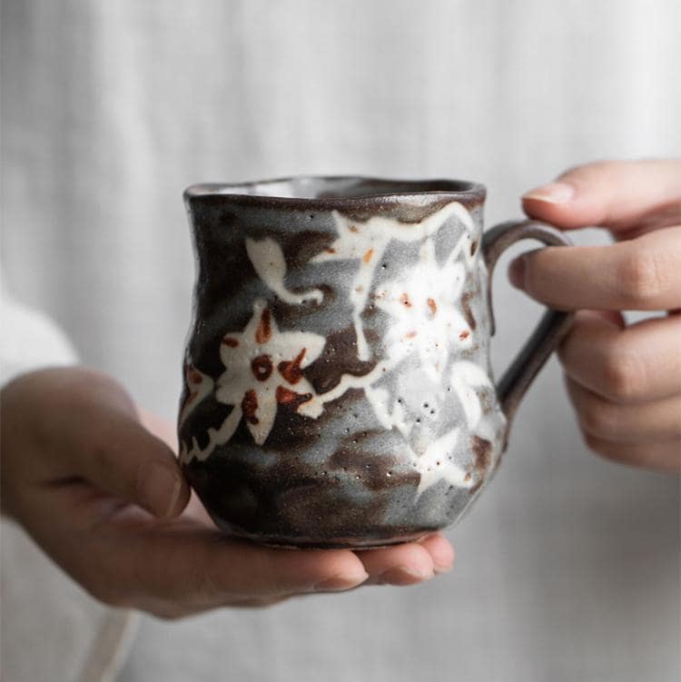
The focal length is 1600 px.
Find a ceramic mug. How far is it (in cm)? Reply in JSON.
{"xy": [348, 357], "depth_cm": 39.8}
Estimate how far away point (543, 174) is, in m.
0.571
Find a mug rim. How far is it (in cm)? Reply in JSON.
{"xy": [341, 202], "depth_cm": 39.1}
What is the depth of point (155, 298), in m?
0.599
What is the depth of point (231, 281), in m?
0.407
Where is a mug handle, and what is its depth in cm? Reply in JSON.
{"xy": [547, 321], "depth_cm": 46.3}
